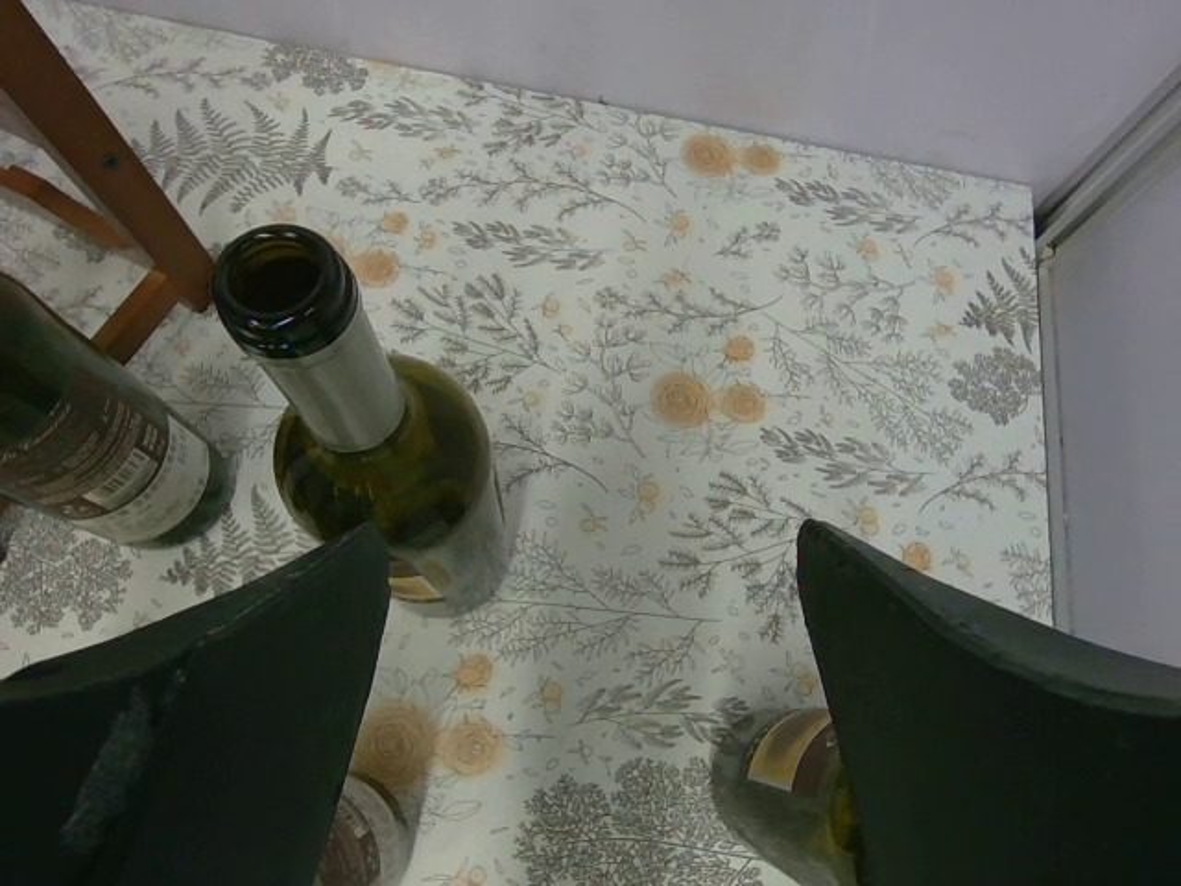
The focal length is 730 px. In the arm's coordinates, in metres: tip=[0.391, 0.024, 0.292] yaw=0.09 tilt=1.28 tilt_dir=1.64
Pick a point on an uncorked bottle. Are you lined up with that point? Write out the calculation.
Uncorked bottle: pixel (379, 453)
Spot straight below the gripper: (561, 682)
Gap right in the image ≈ -0.058 m
Gap up in the image ≈ 0.042 m
Image right, in the arm's axes = (cos(yaw), sin(yaw)) = (cos(0.09), sin(0.09)) = (0.996, 0.090)
Image up, in the arm's axes = (-sin(yaw), cos(yaw)) = (-0.090, 0.996)
Move = gap right × image right + gap up × image up = -0.058 × (0.996, 0.090) + 0.042 × (-0.090, 0.996) = (-0.062, 0.037) m
New position = tip + move = (0.391, 0.024) + (-0.062, 0.037) = (0.329, 0.061) m
Distance to move = √((-0.062)² + 0.037²) = 0.072 m
Lined up (within 0.02 m)? 0.072 ≥ 0.02, so no
